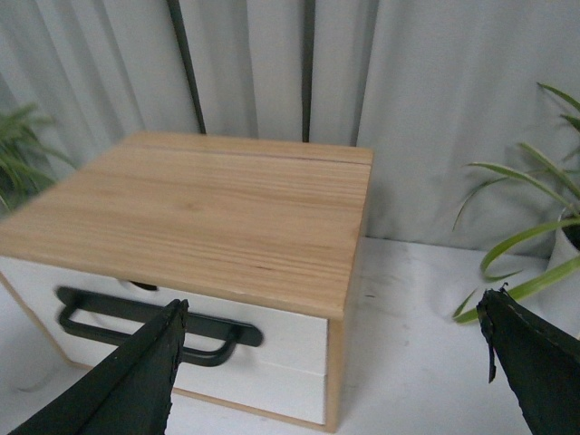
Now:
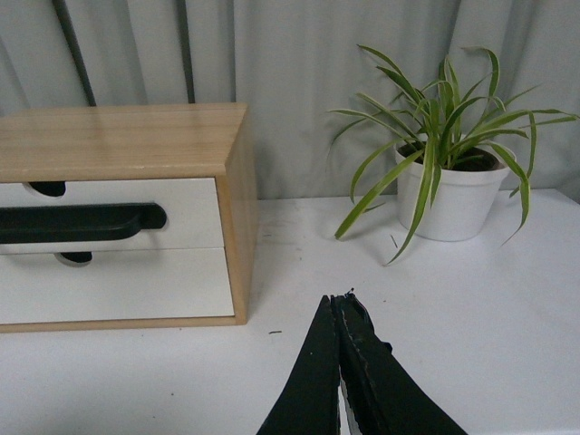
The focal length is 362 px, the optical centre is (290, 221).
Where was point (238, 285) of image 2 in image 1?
[335, 405]
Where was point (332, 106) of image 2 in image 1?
[479, 154]
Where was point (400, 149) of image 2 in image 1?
[567, 228]
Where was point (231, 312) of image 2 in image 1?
[321, 422]
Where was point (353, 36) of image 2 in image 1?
[534, 72]
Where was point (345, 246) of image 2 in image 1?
[464, 333]
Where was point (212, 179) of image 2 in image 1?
[324, 320]
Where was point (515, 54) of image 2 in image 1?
out of view
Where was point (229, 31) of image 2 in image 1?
[364, 58]
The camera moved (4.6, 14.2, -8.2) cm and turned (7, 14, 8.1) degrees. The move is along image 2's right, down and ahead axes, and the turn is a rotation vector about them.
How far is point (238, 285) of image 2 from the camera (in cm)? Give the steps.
In image 1: (335, 405)
Lens distortion: small
Without the rotation = (335, 405) rotated by (-7, -14, -8.1) degrees = (277, 460)
Disparity in y = 460 - 285 = 175 px
Pixels from centre = 460 - 221 = 239 px
Depth = (focal length * move down - pixels from centre * move ahead) / disparity = (362 * 14.2 - 239 * (-8.2)) / 175 = (5140.4 - (-1959.8)) / 175 = 7100.2 / 175 = 40.6 cm
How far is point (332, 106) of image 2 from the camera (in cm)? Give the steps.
In image 1: (479, 154)
Lens distortion: small
Without the rotation = (479, 154) rotated by (-7, -14, -8.1) degrees = (368, 185)
Disparity in y = 185 - 106 = 79 px
Pixels from centre = 185 - 221 = -36 px
Depth = (focal length * move down - pixels from centre * move ahead) / disparity = (362 * 14.2 - (-36) * (-8.2)) / 79 = (5140.4 - 295.2) / 79 = 4845.2 / 79 = 61.3 cm
